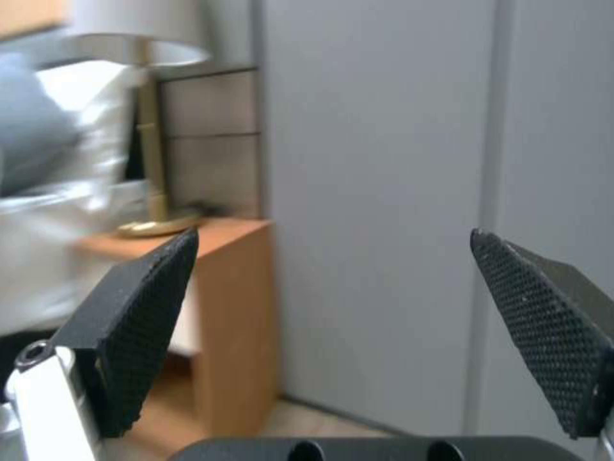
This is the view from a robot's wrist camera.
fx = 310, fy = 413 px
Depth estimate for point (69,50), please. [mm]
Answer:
approx. 1035 mm
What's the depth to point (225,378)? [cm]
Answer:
approx. 73.4 cm
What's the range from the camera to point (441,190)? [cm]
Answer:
approx. 70.3 cm
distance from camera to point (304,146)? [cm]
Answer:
approx. 81.7 cm
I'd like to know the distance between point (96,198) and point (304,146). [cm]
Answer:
approx. 54.9 cm
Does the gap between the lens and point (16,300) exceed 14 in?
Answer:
yes
